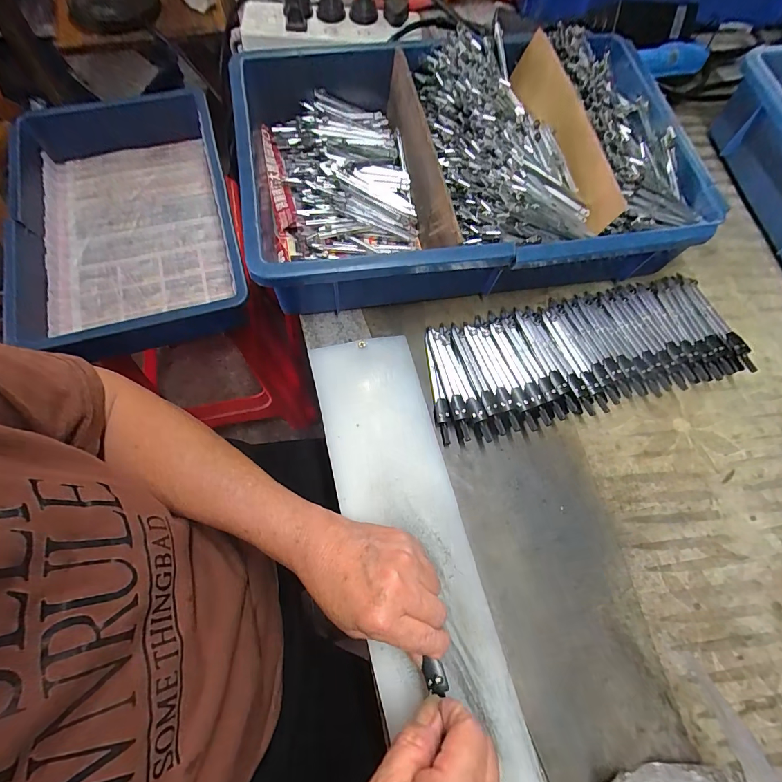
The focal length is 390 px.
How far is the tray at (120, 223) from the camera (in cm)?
56.1
